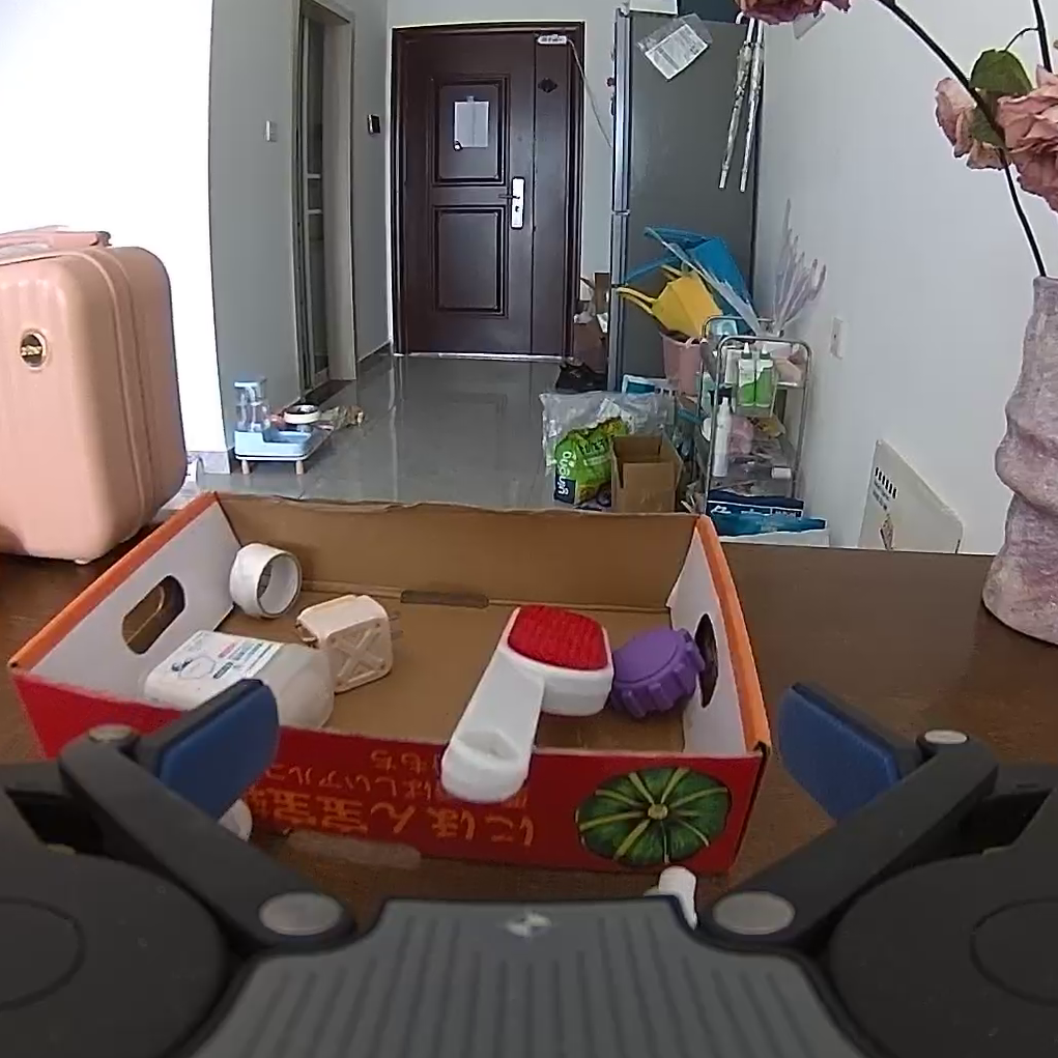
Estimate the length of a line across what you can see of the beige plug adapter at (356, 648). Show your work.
True size ≈ 5.1 cm
Opposite edges: (332, 599), (373, 682)
Size in pixels = sqrt((373 - 332)^2 + (682 - 599)^2) = 93 px
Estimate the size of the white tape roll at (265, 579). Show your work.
True size ≈ 4.6 cm
Opposite edges: (254, 617), (274, 547)
Size in pixels = sqrt((274 - 254)^2 + (617 - 547)^2) = 73 px
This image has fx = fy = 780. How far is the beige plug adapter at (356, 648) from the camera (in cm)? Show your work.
Distance = focal length * true size / size in pixels = 780 * 5.1 / 93 = 42.8 cm
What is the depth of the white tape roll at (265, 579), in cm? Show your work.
Distance = focal length * true size / size in pixels = 780 * 4.6 / 73 = 49.2 cm
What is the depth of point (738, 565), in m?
0.571
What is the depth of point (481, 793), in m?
0.222
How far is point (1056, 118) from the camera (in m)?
0.239
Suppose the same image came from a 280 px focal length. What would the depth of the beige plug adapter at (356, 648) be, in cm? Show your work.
Distance = focal length * true size / size in pixels = 280 * 5.1 / 93 = 15.4 cm
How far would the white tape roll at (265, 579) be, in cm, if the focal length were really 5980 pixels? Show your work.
Distance = focal length * true size / size in pixels = 5980 * 4.6 / 73 = 376.8 cm
